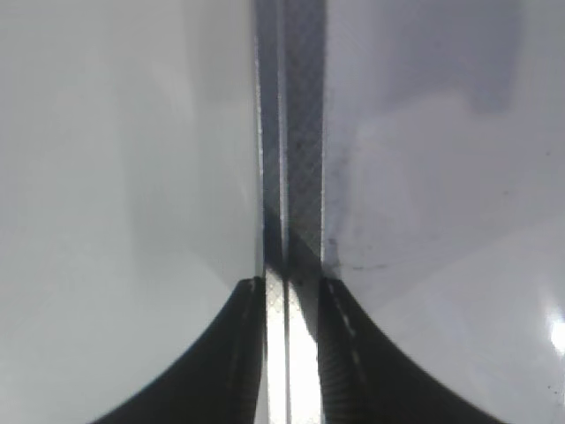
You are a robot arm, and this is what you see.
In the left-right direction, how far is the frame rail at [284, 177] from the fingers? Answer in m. 0.002 to the left
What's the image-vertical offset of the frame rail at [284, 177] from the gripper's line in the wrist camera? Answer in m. 0.038 up
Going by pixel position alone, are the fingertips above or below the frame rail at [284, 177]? below
